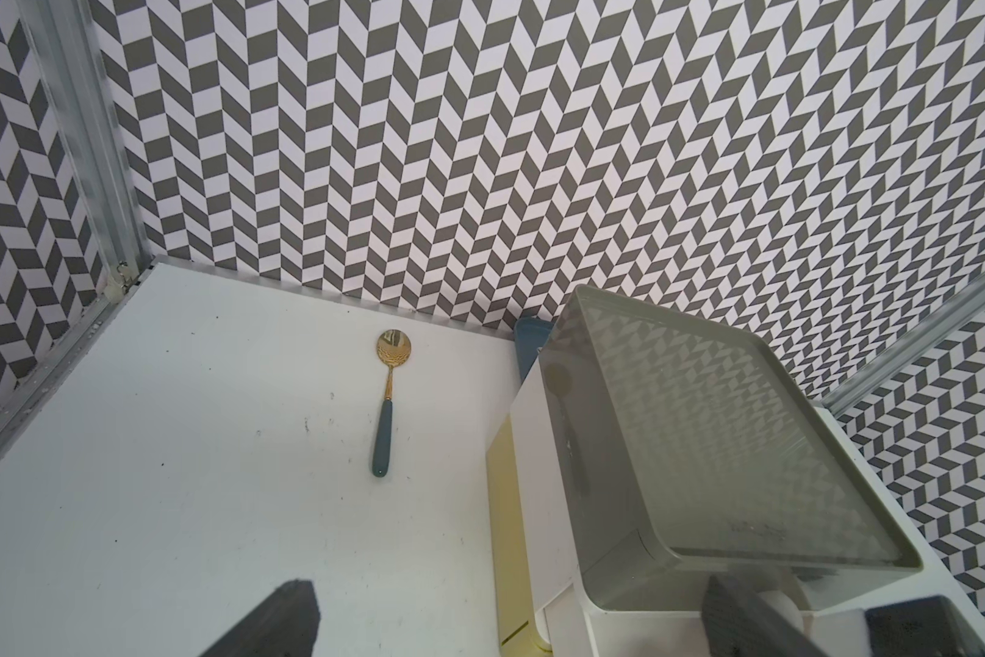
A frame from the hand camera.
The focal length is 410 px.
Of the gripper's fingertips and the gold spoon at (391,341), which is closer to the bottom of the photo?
the gripper's fingertips
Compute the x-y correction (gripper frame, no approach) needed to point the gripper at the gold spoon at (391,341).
12.0 centimeters left, 12.5 centimeters down
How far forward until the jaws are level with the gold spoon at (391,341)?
roughly 39.1 centimeters
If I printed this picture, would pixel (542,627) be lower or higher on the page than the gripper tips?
lower
